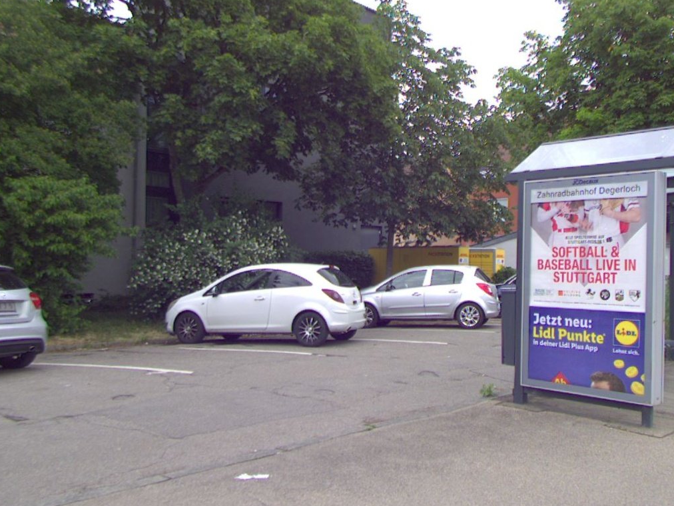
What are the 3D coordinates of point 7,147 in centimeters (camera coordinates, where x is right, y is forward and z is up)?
(-583, 1184, 180)

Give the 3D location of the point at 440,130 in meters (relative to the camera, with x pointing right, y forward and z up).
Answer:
(3.00, 19.04, 3.40)

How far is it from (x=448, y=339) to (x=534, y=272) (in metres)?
6.02

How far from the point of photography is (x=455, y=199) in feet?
62.5

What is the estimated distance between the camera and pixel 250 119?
1388cm

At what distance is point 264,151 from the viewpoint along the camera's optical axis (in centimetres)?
2031

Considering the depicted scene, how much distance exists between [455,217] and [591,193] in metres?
15.8

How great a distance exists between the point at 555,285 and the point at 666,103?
2591 cm

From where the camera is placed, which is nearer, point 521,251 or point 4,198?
point 521,251

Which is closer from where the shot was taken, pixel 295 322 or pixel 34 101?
pixel 295 322

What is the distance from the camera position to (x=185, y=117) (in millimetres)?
14379

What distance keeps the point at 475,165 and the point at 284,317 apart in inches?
399

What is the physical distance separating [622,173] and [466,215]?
14.0 metres

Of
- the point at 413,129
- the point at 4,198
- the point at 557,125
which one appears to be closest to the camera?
the point at 4,198

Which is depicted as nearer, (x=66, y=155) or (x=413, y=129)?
(x=66, y=155)

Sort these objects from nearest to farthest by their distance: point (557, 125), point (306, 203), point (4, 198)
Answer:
point (4, 198), point (306, 203), point (557, 125)

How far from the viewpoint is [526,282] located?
667cm

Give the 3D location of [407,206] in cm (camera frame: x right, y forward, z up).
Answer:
(209, 1932, 131)

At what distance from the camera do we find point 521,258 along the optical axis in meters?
6.78

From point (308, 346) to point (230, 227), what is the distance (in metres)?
5.10

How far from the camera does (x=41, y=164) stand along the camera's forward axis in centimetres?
1217

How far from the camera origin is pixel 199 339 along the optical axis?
40.7 ft

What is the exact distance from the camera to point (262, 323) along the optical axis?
11.9 m
